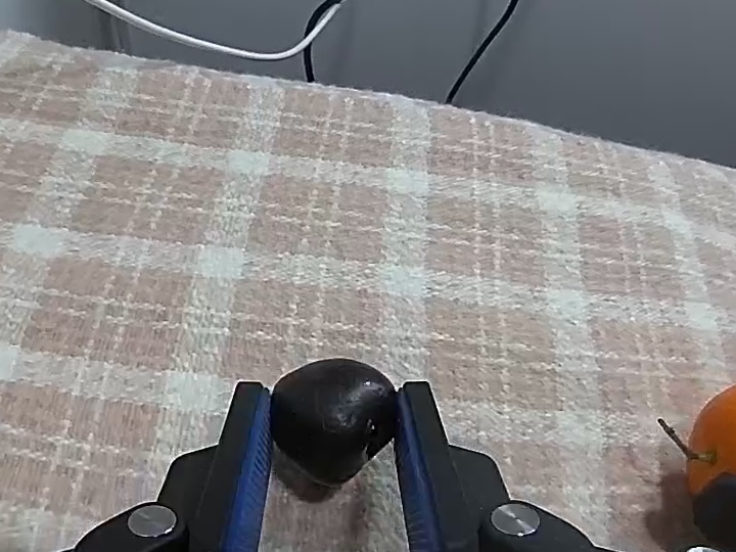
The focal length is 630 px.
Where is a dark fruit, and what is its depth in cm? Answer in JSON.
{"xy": [333, 422], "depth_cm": 11.3}
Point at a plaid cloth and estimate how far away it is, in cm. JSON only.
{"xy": [244, 216], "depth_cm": 17.3}
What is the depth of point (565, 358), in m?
0.16
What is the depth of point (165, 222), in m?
0.17
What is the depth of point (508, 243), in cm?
18.0
